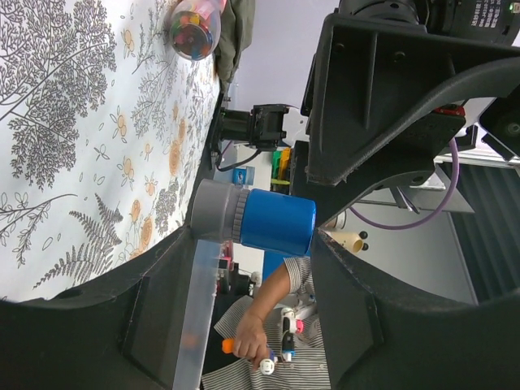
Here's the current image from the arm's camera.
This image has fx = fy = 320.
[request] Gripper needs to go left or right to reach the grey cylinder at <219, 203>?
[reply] Left.
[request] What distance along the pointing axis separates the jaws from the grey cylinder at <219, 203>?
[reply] 0.5 centimeters.
